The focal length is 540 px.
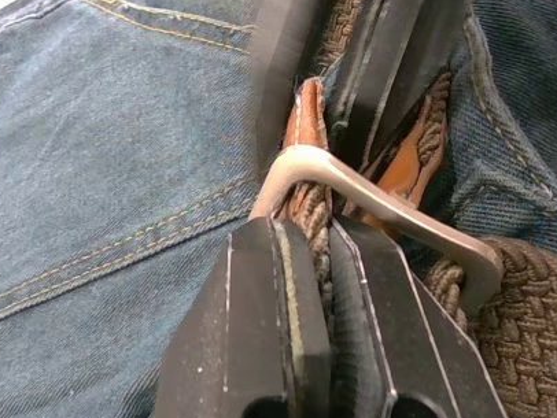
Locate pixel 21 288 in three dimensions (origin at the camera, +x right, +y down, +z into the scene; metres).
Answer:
(-0.092, 0.028, 0.189)

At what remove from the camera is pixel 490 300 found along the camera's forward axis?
9.7 centimetres

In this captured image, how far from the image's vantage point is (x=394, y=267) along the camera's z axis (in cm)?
7.1

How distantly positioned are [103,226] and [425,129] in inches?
4.79

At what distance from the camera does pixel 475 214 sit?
0.123 m

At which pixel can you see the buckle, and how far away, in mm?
(402, 215), 89 mm

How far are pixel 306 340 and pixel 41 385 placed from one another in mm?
136

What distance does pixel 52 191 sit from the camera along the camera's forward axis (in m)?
0.206

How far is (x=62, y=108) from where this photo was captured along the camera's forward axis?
0.731ft

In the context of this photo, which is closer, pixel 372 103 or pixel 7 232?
pixel 372 103

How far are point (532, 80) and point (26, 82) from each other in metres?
0.203

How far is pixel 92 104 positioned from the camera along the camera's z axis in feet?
0.715

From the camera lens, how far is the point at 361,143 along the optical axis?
4.11 inches

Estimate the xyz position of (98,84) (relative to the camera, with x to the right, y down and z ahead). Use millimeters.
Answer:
(-74, -51, 221)

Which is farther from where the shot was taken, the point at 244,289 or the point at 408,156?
the point at 408,156

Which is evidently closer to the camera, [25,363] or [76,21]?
[25,363]

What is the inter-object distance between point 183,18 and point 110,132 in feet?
0.176

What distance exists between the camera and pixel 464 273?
0.091 metres
